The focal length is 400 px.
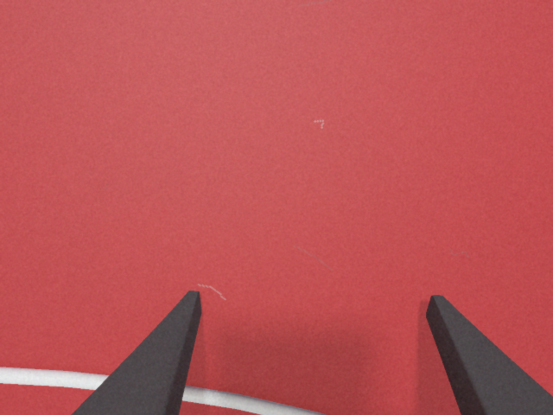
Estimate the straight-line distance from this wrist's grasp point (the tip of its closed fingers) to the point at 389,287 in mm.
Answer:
27

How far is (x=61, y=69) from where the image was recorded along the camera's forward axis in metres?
0.108

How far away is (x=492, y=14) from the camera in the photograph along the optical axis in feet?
0.372

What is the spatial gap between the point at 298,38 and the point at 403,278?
0.081 metres

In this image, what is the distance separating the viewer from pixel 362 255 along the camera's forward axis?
0.129 m

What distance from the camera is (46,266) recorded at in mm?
122

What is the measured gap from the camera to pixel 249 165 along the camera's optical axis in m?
0.119

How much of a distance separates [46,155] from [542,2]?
0.478ft

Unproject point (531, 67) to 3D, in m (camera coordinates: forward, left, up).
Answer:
(0.118, -0.075, 0.041)

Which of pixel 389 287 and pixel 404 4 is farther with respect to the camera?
pixel 389 287

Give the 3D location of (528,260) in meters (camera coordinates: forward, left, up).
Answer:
(0.135, -0.084, -0.018)

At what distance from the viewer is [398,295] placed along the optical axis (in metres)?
0.134

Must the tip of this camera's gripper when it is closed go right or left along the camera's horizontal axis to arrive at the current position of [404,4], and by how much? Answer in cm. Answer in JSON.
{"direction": "right", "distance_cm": 2.3}

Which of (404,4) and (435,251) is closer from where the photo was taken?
(404,4)

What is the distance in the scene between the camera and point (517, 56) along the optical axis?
0.384 feet

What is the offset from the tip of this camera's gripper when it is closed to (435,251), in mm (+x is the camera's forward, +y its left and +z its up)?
(5, -40, 16)

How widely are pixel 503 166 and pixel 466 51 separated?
0.037 metres

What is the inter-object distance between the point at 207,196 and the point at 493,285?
0.327ft

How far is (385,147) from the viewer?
0.396 feet

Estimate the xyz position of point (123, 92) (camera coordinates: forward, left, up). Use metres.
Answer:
(0.111, 0.042, 0.032)

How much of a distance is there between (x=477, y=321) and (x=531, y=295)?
0.067 feet

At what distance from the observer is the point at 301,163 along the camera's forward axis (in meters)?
0.120

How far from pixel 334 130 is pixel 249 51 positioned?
1.29 inches
